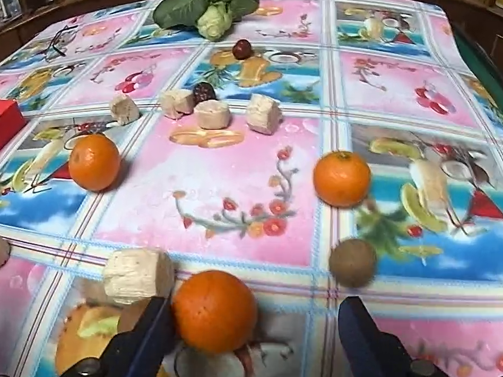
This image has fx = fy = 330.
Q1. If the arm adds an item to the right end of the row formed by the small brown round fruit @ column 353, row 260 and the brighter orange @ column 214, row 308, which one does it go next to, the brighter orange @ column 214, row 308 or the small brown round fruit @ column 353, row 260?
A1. The small brown round fruit.

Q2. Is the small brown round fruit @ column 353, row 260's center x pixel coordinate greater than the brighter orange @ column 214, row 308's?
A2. Yes.

